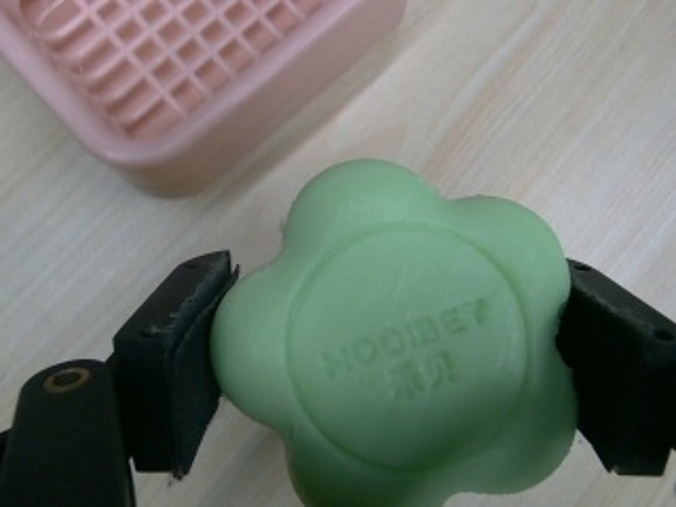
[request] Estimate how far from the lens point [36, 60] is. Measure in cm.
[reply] 12.6 centimetres
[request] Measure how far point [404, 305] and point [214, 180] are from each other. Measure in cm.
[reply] 10.4 centimetres
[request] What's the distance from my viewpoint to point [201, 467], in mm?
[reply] 149 millimetres
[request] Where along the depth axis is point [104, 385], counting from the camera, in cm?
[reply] 6.4 centimetres
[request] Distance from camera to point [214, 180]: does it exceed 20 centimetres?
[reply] no
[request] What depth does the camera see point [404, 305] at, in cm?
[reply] 7.2 centimetres
